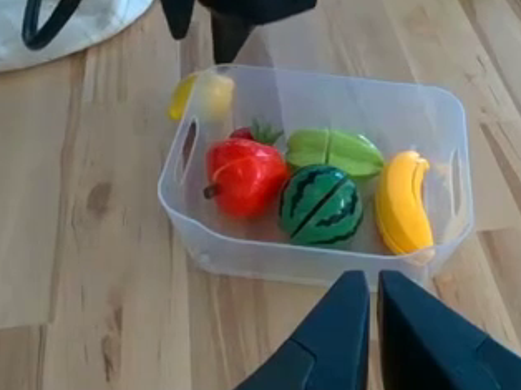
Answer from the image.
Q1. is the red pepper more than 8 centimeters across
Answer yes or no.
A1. No

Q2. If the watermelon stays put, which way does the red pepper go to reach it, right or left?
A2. right

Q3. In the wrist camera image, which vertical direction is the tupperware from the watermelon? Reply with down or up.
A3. up

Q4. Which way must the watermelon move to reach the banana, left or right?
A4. right

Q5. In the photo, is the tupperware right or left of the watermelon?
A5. right

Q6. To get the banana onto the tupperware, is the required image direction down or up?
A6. up

